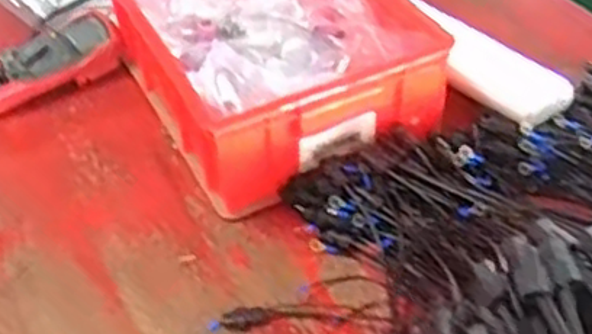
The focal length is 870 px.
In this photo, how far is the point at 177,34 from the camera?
1067 millimetres

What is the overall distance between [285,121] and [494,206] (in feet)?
0.776

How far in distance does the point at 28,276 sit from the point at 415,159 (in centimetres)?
44.1

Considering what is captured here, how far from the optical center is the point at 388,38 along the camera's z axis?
1.069 m

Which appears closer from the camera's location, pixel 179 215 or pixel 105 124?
pixel 179 215

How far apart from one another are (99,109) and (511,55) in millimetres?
535

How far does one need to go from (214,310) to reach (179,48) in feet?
1.116

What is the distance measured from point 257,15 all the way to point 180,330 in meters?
0.427

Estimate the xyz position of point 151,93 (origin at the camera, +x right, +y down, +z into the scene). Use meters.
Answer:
(-0.190, -0.096, 1.138)

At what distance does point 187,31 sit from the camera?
1.071 meters

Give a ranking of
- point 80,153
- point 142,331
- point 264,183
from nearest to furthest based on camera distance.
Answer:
point 142,331 → point 264,183 → point 80,153

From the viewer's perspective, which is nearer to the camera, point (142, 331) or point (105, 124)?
point (142, 331)

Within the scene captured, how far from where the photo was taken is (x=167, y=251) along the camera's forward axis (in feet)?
3.107

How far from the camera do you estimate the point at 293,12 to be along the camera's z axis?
3.566ft

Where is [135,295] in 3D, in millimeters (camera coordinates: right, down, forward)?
(-168, 134, 914)

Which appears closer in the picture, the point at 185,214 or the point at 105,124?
the point at 185,214

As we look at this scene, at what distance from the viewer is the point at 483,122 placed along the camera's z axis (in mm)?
1020

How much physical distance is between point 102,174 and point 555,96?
0.549 metres

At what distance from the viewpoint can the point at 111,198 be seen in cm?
101.4

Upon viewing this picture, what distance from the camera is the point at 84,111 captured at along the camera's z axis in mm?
1145

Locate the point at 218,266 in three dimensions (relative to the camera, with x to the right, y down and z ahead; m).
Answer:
(-0.083, 0.106, 0.933)

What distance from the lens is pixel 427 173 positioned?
976mm

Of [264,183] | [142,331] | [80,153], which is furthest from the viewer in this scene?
[80,153]
